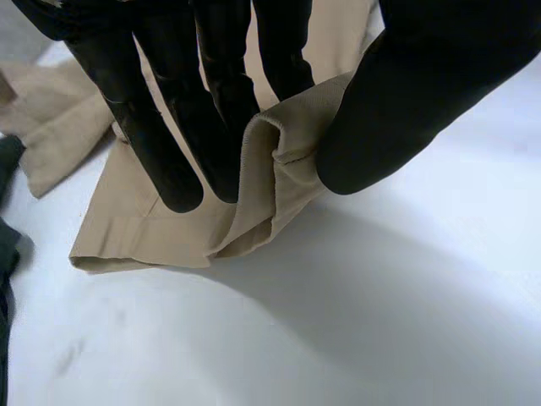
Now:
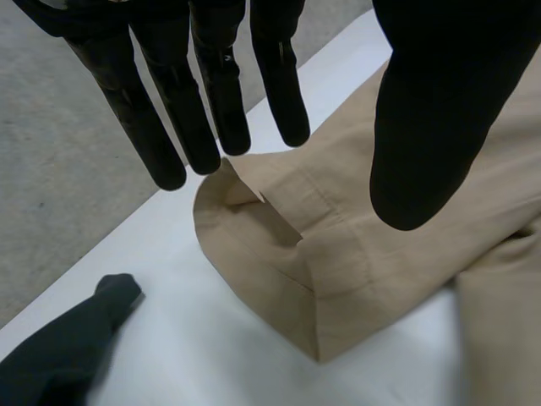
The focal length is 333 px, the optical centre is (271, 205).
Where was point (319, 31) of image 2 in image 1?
out of view
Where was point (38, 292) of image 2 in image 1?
out of view
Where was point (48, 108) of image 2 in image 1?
out of view
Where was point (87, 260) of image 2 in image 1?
out of view
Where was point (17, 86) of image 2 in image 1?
out of view
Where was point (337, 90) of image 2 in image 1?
out of view
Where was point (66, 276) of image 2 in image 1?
out of view
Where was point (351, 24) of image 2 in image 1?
out of view
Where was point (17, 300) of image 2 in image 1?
out of view
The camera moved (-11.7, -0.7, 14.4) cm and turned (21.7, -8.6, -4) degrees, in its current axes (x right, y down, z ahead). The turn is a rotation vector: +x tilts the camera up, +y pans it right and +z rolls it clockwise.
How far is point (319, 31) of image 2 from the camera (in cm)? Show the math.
In image 1: out of view, so can't triangulate
Depth ≈ 78.8 cm
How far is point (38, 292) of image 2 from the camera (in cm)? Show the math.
In image 1: out of view, so can't triangulate
Depth ≈ 50.0 cm
